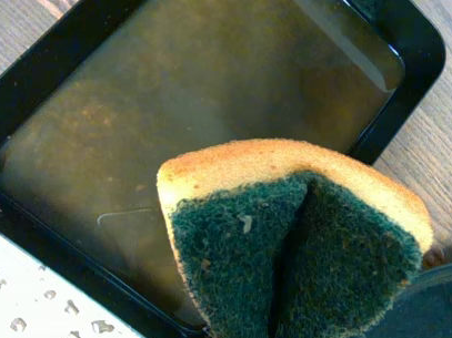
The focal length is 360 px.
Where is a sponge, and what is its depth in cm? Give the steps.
Position in the image: (301, 236)
Edges: (184, 280), (405, 189)
Span in pixels = √((405 − 184)² + (280 − 189)²) = 239 px
True span ≈ 4.3 cm
Depth = focal length × true span ÷ span in pixels = 360 × 4.3 ÷ 239 = 6.5 cm
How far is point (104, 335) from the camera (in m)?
0.229
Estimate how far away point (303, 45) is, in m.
0.262
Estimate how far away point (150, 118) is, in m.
0.236
